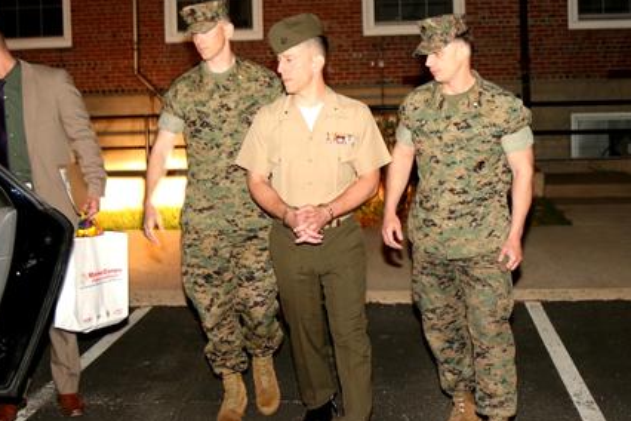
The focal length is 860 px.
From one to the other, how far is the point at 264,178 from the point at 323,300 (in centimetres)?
74

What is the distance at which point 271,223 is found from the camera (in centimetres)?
432

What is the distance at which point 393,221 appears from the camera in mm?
4147

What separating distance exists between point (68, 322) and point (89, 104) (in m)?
10.9

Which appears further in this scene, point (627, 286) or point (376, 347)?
point (627, 286)

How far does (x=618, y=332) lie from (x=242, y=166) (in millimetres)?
3213

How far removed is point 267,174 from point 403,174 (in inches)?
25.6

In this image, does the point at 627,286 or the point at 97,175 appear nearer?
the point at 97,175

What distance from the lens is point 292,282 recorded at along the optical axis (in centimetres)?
406

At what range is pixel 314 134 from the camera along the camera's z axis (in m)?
3.99

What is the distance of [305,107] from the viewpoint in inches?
159

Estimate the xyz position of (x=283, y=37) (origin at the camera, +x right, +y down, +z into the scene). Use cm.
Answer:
(-14, -77, 383)

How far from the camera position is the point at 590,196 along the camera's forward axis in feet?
38.1

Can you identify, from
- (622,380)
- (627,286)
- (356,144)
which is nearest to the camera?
(356,144)

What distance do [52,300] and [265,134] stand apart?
126 centimetres

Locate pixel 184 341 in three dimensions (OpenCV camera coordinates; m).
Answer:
(-0.92, 0.92, 6.07)

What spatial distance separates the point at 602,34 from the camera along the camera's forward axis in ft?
46.2

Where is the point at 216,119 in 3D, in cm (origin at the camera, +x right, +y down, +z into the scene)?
(-50, -46, 433)

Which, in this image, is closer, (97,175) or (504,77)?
(97,175)

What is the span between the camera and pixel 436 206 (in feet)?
12.8

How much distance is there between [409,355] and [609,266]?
112 inches

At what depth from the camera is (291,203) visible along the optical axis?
406cm

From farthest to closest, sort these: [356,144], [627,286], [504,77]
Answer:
1. [504,77]
2. [627,286]
3. [356,144]
